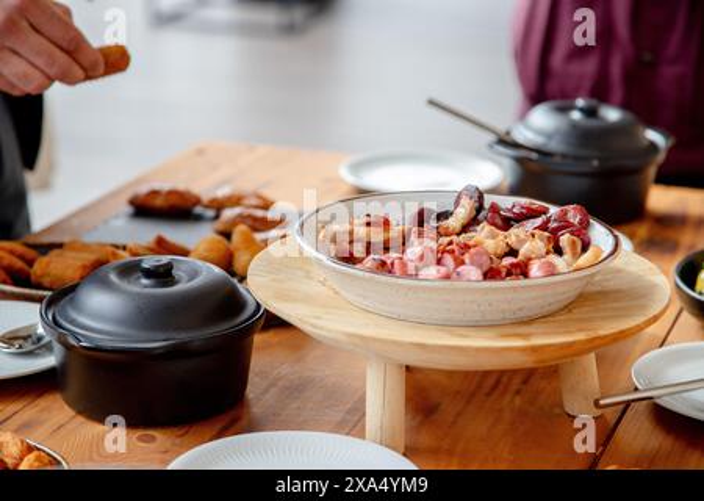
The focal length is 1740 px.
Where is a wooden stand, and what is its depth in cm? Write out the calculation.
Pixel: (466, 346)
Edge pixels: (254, 293), (654, 321)
Span in pixels = √((654 − 254)² + (321 − 293)²) = 401 px
Physical span ≈ 36.0 cm
Distance from the camera = focal length × physical span / span in pixels = 1740 × 36.0 / 401 = 156.2 cm
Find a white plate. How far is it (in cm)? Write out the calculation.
Pixel: (291, 451)
Edge pixels: (179, 457), (416, 467)
Span in pixels = √((416 − 179)² + (467 − 457)²) = 237 px
Physical span ≈ 20.8 cm
Distance from the camera = focal length × physical span / span in pixels = 1740 × 20.8 / 237 = 152.7 cm
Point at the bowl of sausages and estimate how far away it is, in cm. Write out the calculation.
Pixel: (456, 255)
Edge pixels: (302, 249), (612, 259)
Span in pixels = √((612 − 302)² + (259 − 249)²) = 310 px
Physical span ≈ 28.5 cm
Distance from the camera = focal length × physical span / span in pixels = 1740 × 28.5 / 310 = 160.0 cm
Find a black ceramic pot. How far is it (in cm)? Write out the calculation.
Pixel: (152, 340)
Edge pixels: (53, 345), (254, 334)
Span in pixels = √((254 − 53)² + (345 − 334)²) = 201 px
Physical span ≈ 18.5 cm
Distance from the camera = focal length × physical span / span in pixels = 1740 × 18.5 / 201 = 160.1 cm
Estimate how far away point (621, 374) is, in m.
1.759
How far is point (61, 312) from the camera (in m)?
1.637
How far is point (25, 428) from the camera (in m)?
1.607
